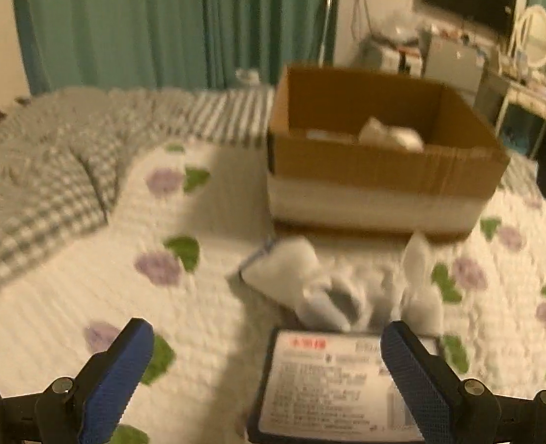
Input: Please report how much more distance separates the camera from the spot at pixel x=357, y=60 than from the spot at pixel x=213, y=220. Tell me briefly.
Output: by 1.546 m
Input: Please tell me whether the spot at pixel x=255, y=189 or the spot at pixel x=424, y=165 is farther from the camera. Tell me briefly.
Output: The spot at pixel x=255, y=189 is further away.
Input: What is the distance between the camera and the spot at pixel x=23, y=113? Tell me briefly.
Output: Looks like 0.513 m.
Input: Can you tell how far the spot at pixel x=26, y=165 is from the camera? Tell me briefly.
Output: Roughly 0.286 m.
